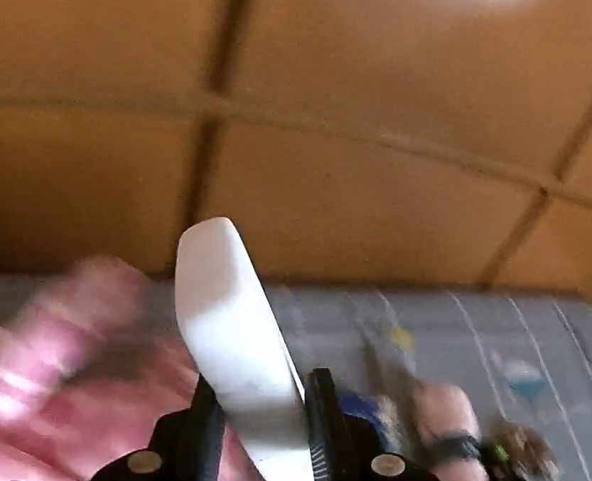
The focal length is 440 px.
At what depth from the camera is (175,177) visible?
0.326 meters

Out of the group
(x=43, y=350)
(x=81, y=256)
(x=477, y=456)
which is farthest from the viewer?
(x=81, y=256)

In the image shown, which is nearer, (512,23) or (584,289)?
(512,23)

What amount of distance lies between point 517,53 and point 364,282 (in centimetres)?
28.2

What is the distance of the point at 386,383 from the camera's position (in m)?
0.360

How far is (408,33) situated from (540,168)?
0.236 metres

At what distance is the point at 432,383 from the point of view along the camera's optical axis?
0.347 meters

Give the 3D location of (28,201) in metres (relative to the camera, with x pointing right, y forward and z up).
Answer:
(-0.210, 0.298, 0.034)

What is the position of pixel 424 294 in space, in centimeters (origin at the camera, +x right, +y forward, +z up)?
(14.3, 46.9, -5.9)

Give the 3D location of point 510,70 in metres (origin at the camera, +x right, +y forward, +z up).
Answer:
(0.187, 0.326, 0.148)

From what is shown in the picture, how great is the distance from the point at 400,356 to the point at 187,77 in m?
0.297

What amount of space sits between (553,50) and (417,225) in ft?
0.736

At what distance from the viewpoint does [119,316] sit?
0.170 m

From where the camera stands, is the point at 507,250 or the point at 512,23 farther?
the point at 507,250

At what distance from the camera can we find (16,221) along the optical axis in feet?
1.009

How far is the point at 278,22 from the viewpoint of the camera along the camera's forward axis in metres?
0.262

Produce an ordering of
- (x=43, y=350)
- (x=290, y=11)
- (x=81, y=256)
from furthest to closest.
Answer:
1. (x=81, y=256)
2. (x=290, y=11)
3. (x=43, y=350)

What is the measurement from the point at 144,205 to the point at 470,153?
0.960 feet

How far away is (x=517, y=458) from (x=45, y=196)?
463mm

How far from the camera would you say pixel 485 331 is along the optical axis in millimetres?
456

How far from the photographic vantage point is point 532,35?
0.996 ft

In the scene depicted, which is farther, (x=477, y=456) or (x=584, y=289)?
(x=584, y=289)

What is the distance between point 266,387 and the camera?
0.095m
